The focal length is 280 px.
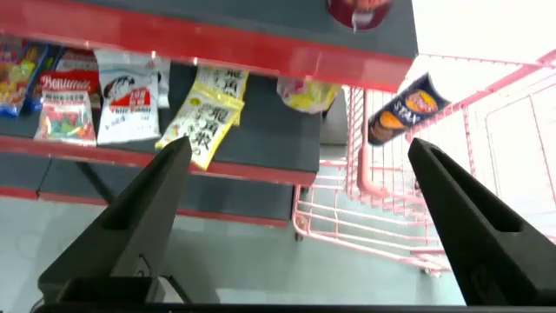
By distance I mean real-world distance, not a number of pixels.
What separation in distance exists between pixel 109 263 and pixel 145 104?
0.646 m

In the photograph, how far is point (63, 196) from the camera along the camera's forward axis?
0.968 meters

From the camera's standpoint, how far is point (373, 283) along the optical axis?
1108mm

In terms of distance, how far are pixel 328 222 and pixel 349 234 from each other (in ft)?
0.317

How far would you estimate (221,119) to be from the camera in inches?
26.32

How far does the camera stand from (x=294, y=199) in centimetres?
103.9

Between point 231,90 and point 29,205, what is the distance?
0.895 metres

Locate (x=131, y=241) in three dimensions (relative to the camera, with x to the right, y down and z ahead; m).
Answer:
(-0.037, 0.021, 0.072)

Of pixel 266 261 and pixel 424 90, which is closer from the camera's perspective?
pixel 424 90

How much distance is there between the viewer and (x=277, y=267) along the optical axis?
107.5cm

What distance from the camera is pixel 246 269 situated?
105.5 cm

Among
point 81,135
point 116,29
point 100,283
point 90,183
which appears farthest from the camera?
point 90,183

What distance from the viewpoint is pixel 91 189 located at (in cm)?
97.4

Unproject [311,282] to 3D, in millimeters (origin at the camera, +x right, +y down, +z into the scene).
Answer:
(130, 465, 1076)

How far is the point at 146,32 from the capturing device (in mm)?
279

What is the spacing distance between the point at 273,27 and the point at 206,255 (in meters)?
0.947

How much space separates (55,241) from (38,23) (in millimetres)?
1003

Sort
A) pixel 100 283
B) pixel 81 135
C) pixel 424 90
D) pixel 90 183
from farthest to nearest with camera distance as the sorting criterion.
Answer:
pixel 90 183 > pixel 81 135 > pixel 424 90 > pixel 100 283

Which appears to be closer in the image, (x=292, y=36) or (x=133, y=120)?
(x=292, y=36)

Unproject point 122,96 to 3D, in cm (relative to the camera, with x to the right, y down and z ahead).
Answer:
(-34.6, -14.0, 63.4)

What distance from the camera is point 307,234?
3.355 ft

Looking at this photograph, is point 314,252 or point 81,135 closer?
point 81,135

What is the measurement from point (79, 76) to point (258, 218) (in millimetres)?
670
